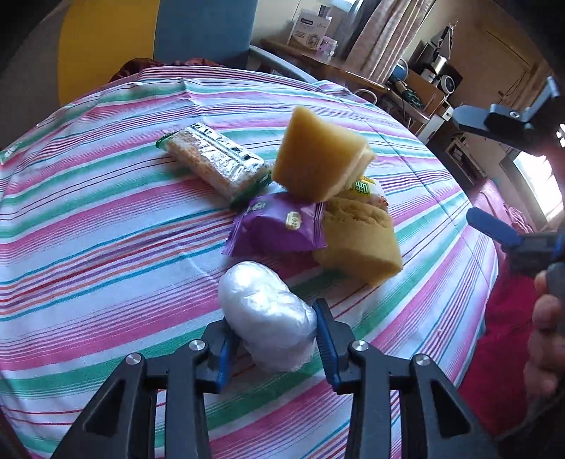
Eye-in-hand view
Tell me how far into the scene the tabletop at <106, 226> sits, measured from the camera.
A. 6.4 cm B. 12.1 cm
B.
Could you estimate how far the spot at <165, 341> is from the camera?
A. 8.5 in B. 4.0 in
B.
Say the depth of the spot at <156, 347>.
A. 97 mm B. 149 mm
A.
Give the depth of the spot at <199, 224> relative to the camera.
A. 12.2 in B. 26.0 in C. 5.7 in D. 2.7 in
C.
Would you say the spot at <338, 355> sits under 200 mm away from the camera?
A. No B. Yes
B.
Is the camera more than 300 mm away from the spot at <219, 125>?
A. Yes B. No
B.
